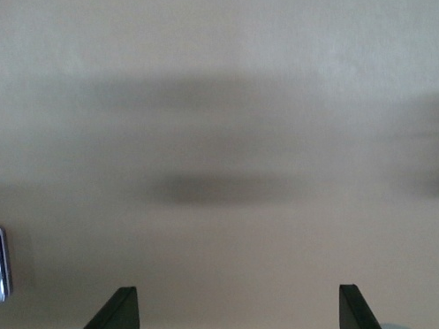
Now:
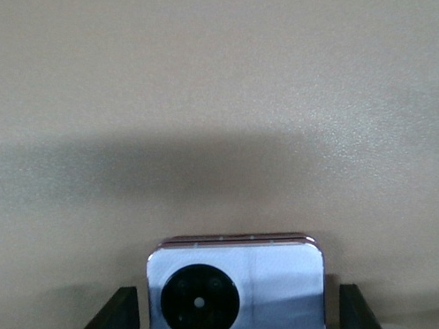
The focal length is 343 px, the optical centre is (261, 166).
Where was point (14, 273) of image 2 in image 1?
[263, 54]
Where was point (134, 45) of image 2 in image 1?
out of view
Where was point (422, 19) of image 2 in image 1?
out of view
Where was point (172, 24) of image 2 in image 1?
out of view
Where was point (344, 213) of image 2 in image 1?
[432, 43]
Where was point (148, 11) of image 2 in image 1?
out of view
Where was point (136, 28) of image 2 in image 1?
out of view
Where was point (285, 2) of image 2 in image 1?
out of view
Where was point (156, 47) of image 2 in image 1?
out of view
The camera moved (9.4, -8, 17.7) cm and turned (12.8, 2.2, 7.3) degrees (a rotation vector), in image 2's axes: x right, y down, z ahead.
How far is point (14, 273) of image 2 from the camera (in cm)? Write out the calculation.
In image 1: (263, 54)
Lens distortion: small
Without the rotation = (263, 54) rotated by (-12.8, -2.2, -7.3) degrees = (241, 135)
Parallax in x = 241 − 14 = 227 px
Pixels from centre = 241 − 261 = -20 px
Depth = (focal length × move right − pixels from centre × move ahead) ÷ parallax = (343 × 9.4 − (-20) × 17.7) ÷ 227 = (3224.2 − (-354)) ÷ 227 = 3578.2 ÷ 227 = 15.8 cm
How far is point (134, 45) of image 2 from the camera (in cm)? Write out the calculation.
In image 1: out of view, so can't triangulate
Depth by eye ≈ 15.4 cm
